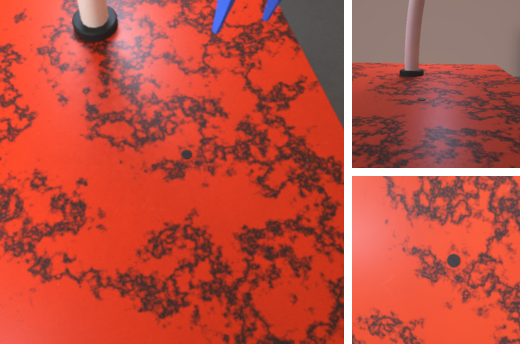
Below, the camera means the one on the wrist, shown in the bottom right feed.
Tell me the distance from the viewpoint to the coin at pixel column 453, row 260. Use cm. 38.1 centimeters
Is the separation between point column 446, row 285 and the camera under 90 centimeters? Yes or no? yes
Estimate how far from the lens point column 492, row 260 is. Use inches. 14.3 inches
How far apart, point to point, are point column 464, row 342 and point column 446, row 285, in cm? 8.8 centimeters
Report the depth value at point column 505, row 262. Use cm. 35.8 centimeters
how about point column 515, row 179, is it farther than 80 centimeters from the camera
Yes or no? no
